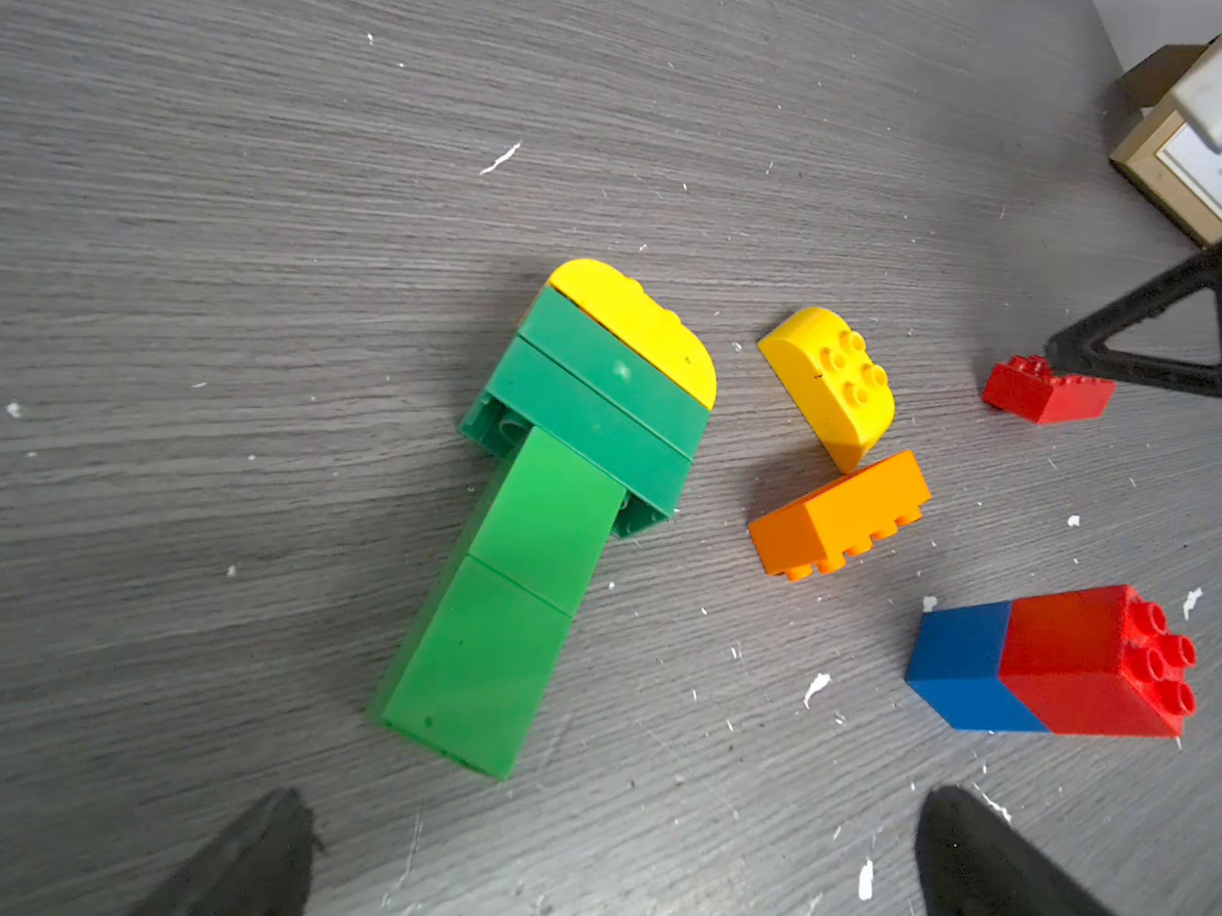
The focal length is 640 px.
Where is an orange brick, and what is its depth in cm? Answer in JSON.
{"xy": [855, 512], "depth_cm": 21.7}
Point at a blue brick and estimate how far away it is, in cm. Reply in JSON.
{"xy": [956, 662], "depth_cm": 23.7}
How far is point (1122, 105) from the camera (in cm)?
58.5
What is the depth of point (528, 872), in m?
0.167
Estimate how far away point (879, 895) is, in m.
0.215
